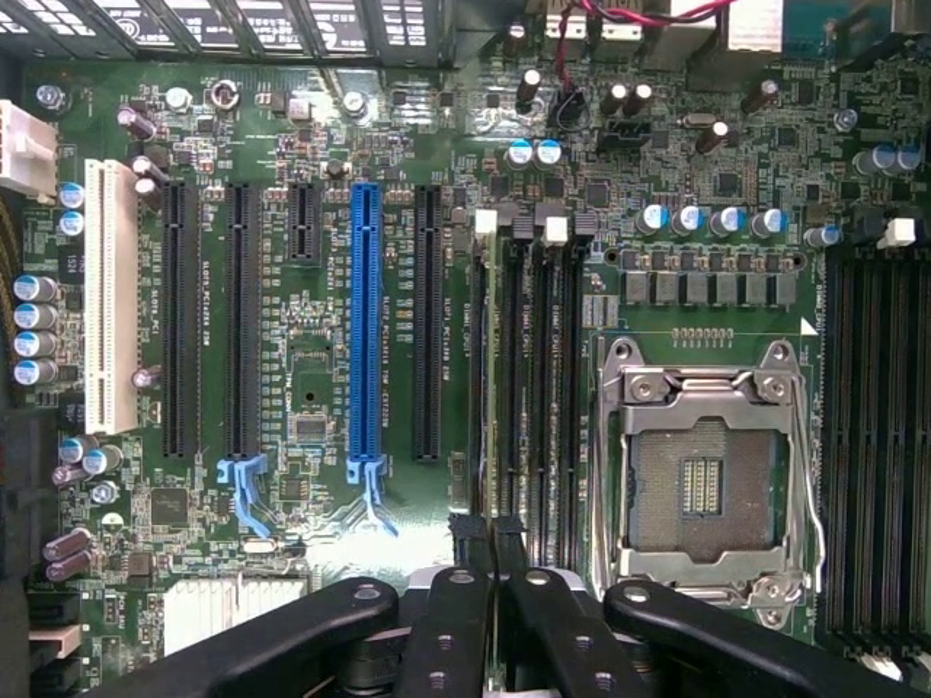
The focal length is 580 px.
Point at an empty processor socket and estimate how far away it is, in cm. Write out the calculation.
Pixel: (706, 466)
Edges: (592, 469), (812, 477)
Apparent size = sqrt((812 - 592)**2 + (477 - 469)**2) = 220 px
True size ~ 7.8 cm
Depth = focal length * true size / apparent size = 580 * 7.8 / 220 = 20.6 cm
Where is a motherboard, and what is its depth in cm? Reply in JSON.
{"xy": [313, 378], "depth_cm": 19.4}
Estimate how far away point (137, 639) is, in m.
0.193
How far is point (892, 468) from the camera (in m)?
0.201
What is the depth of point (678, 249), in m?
0.198
